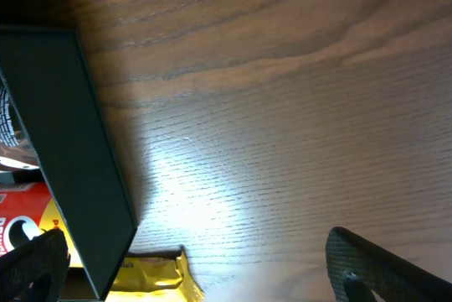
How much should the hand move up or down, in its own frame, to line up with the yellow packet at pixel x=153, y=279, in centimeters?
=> Down: 14.6 centimetres
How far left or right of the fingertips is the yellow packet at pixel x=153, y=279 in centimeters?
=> Left: 3.7 centimetres
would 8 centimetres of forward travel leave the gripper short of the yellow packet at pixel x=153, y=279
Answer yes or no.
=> Yes
